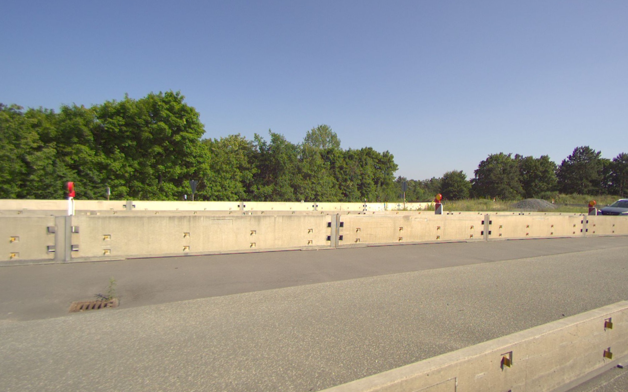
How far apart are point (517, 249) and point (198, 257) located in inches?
337

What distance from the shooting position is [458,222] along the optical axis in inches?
449

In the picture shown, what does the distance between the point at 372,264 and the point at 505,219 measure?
25.5 ft

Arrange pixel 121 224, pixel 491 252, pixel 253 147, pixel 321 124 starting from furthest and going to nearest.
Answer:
pixel 321 124 > pixel 253 147 > pixel 491 252 > pixel 121 224

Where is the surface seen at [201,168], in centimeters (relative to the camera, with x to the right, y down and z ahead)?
(-953, -221, 2983)

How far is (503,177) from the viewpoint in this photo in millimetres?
73585

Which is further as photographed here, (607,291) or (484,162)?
(484,162)

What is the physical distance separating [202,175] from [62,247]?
1100 inches

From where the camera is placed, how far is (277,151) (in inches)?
1338

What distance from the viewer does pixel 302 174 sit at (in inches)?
1592

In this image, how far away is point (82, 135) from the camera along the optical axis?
25.0 meters

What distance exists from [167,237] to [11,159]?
77.3 feet

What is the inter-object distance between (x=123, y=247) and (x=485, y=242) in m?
9.75

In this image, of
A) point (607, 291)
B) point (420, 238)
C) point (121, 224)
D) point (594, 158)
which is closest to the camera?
point (607, 291)

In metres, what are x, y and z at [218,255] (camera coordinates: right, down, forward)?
(-2.06, 1.23, 7.63)

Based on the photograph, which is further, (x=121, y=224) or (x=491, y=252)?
(x=491, y=252)

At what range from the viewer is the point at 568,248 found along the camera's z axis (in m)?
10.2

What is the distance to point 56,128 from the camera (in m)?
25.8

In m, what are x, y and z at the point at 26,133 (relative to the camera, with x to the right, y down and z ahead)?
(-18.76, -3.91, 23.25)

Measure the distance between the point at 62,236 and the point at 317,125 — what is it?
168ft

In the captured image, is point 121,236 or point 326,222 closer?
point 121,236

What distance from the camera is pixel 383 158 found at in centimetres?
7216

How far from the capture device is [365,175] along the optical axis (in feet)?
177
